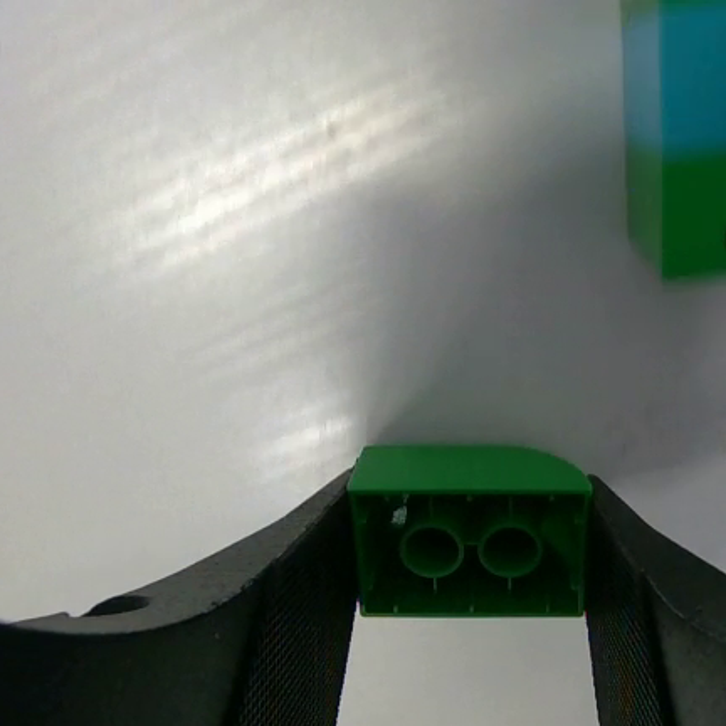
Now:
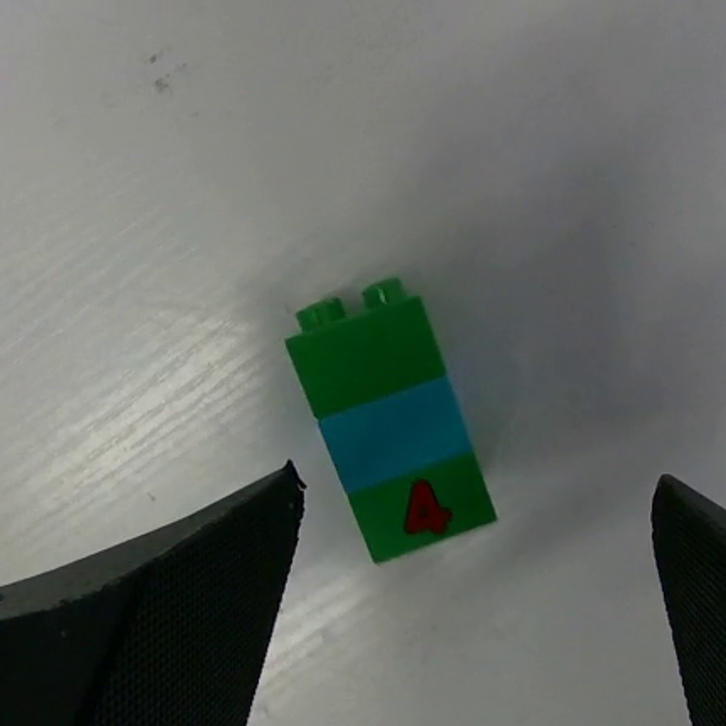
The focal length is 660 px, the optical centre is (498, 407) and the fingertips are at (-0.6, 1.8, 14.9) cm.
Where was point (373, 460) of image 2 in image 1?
[721, 105]
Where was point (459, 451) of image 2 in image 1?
out of view
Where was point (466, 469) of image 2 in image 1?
out of view
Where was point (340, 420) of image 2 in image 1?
[696, 14]
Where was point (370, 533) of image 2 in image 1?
[671, 231]
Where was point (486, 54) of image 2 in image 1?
out of view
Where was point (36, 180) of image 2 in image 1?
out of view
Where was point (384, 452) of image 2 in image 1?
out of view
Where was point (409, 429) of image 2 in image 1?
out of view
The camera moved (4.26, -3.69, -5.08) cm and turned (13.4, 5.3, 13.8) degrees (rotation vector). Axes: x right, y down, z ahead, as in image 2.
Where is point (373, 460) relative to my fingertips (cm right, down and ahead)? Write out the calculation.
Same point in image 1: (721, 105)
Lens distortion: small
With the camera's turn undone = (721, 105) rotated by (-13.4, -5.3, -13.8) degrees = (588, 247)
Disparity in x = 588 - 373 = 215 px
Pixels from centre = 588 - 498 = 90 px
Depth = (focal length · move right - pixels from centre · move ahead) / disparity = (660 · 4.26 - 90 · (-5.08)) / 215 = (2811.6 - (-457.2)) / 215 = 3268.8 / 215 = 15.2 cm
Right of the camera = (x - centre x) · depth / focal length = (373 - 498) · 15.2 / 660 = -2.9 cm
Down from the camera = (y - centre y) · depth / focal length = (460 - 407) · 15.2 / 660 = 1.2 cm
Offset = (right, down, depth) - fingertips = (-2.9, 1.2, 15.2) - (-0.6, 1.8, 14.9) = (-2.3, -0.6, 0.3) cm
Between the fingers? maybe
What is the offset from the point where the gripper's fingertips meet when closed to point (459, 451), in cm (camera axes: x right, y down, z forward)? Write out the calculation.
Same point in image 1: out of view, so can't triangulate
Estimated depth ≈ 15.4 cm
Right of the camera = (x - centre x) · depth / focal length = (459 - 498) · 15.4 / 660 = -0.9 cm
Down from the camera = (y - centre y) · depth / focal length = (451 - 407) · 15.4 / 660 = 1.0 cm
Offset = (right, down, depth) - fingertips = (-0.9, 1.0, 15.4) - (-0.6, 1.8, 14.9) = (-0.3, -0.8, 0.5) cm
Between the fingers? maybe
